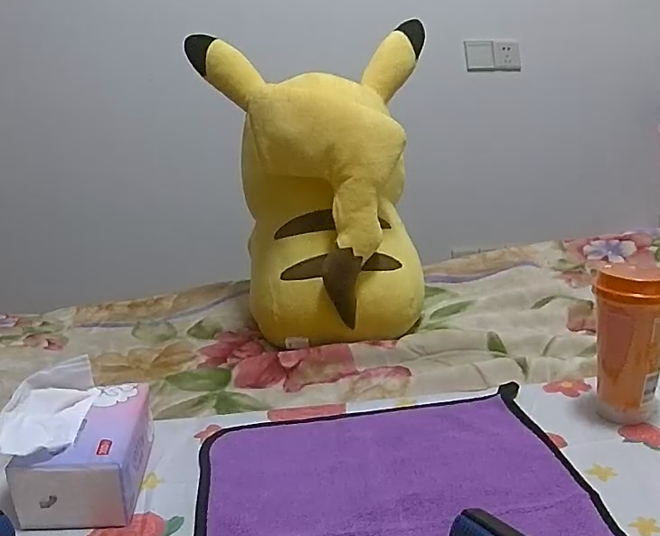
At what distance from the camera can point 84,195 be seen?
1.780 metres

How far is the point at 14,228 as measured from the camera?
1765 millimetres

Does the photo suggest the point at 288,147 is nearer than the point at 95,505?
No

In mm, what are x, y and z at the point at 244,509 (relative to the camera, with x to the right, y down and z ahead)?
(-61, 176, 468)

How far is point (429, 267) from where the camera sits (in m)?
1.166

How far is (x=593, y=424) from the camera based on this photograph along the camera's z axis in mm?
578

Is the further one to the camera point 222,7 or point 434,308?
point 222,7

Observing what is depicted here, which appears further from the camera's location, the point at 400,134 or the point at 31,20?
the point at 31,20

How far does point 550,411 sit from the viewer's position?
60.8cm

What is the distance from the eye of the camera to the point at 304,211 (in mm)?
869

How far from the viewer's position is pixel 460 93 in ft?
6.180

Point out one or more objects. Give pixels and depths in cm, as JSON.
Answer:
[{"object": "flowered bed", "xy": [412, 359], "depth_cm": 79.9}, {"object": "purple towel", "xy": [376, 512], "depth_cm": 45.7}]

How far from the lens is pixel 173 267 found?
1.859 m

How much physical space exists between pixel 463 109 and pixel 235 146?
66.0 centimetres

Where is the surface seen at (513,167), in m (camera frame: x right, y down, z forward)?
(0.552, -0.307, 1.953)

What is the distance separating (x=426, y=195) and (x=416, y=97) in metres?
0.285

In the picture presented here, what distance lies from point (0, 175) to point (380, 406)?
151.0 cm

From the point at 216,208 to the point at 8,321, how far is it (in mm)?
877
